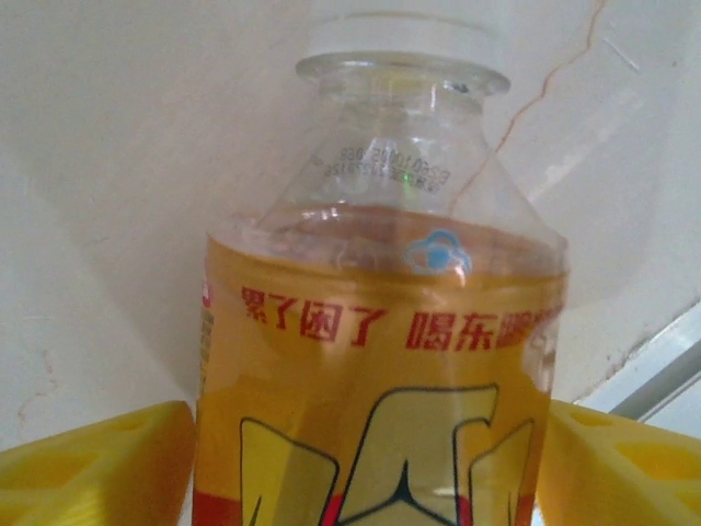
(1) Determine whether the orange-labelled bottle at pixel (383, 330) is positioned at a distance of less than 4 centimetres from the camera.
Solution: nope
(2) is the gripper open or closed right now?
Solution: open, around the bottle
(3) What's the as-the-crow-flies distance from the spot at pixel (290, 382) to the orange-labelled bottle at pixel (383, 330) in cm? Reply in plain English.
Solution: About 1.6 centimetres apart.
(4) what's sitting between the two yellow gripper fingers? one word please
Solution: bottle
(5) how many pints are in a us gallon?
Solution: 8 pints
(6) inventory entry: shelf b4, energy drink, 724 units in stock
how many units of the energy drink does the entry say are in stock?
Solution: the entry says there are 724 units in stock.
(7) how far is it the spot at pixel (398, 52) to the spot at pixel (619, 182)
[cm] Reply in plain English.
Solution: Around 6.1 centimetres, point to point.
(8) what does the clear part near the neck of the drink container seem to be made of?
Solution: it looks like it's made of clear plastic.
